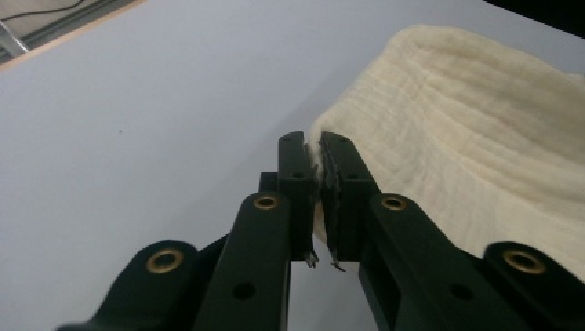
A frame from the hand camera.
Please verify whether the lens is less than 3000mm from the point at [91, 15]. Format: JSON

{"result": true}

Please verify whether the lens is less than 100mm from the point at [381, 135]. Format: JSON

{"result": false}

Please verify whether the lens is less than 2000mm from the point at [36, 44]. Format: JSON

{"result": true}

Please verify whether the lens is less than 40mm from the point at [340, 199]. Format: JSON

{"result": false}

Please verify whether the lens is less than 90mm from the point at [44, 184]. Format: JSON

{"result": false}

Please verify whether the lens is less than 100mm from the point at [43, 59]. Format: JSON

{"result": false}

